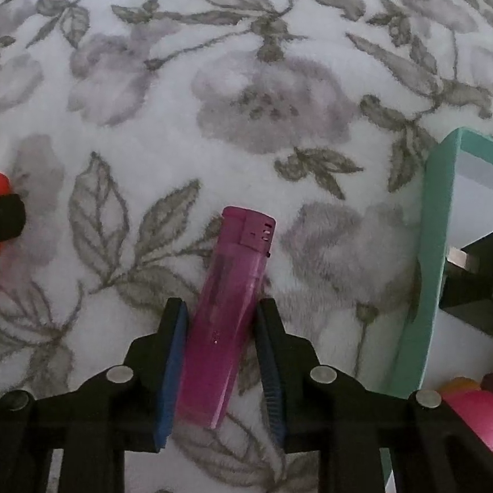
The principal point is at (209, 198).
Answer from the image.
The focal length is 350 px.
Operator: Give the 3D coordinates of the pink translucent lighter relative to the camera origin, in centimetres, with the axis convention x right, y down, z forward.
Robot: (0.3, 3.3, 11.3)
